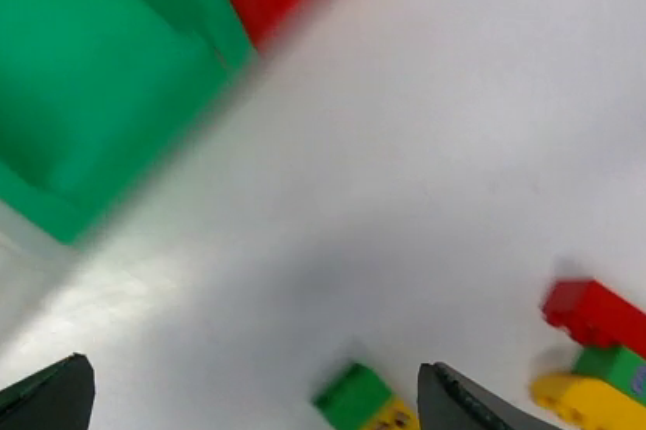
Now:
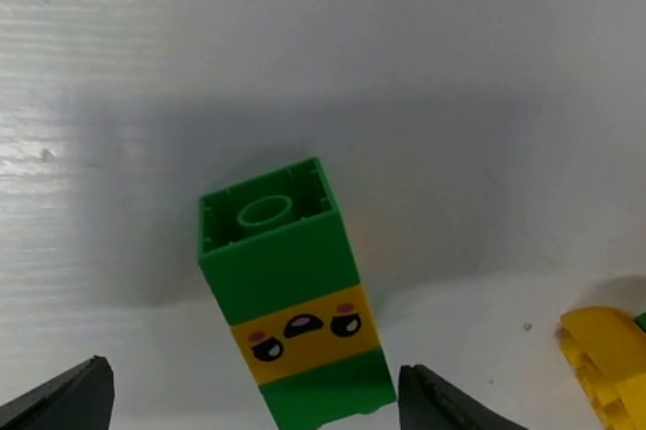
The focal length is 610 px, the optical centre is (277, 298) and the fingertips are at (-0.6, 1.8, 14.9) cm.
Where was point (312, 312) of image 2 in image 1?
[384, 421]
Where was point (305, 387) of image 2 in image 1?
out of view
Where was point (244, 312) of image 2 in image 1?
out of view
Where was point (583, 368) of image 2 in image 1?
[548, 404]
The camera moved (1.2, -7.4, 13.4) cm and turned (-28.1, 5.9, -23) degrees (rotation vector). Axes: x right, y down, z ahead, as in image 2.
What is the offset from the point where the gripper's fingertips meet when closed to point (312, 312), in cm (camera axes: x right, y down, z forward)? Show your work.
Match in image 1: (384, 421)
Lens distortion: small
Corrected for the turn = (384, 421) rotated by (28.1, -5.9, 23) degrees = (325, 143)
Disparity in y = 143 - 312 = -169 px
Pixels from centre = 143 - 298 = -155 px
Depth = (focal length * move down - pixels from centre * move ahead) / disparity = (610 * (-7.4) - (-155) * 13.4) / (-169) = (-4514 - (-2077)) / (-169) = -2437 / (-169) = 14.4 cm
Right of the camera = (x - centre x) * depth / focal length = (312 - 277) * 14.4 / 610 = 0.8 cm
Down from the camera = (y - centre y) * depth / focal length = (312 - 298) * 14.4 / 610 = 0.3 cm
Offset = (right, down, depth) - fingertips = (0.8, 0.3, 14.4) - (-0.6, 1.8, 14.9) = (1.4, -1.5, -0.5) cm
Would the fingertips close on that exact spot? maybe
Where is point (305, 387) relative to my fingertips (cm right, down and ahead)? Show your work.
Match in image 1: out of view, so can't triangulate
Depth by eye ~ 14.7 cm
Right of the camera = (x - centre x) * depth / focal length = (305 - 277) * 14.7 / 610 = 0.7 cm
Down from the camera = (y - centre y) * depth / focal length = (387 - 298) * 14.7 / 610 = 2.1 cm
Offset = (right, down, depth) - fingertips = (0.7, 2.1, 14.7) - (-0.6, 1.8, 14.9) = (1.3, 0.3, -0.2) cm
Would the fingertips close on that exact spot? yes
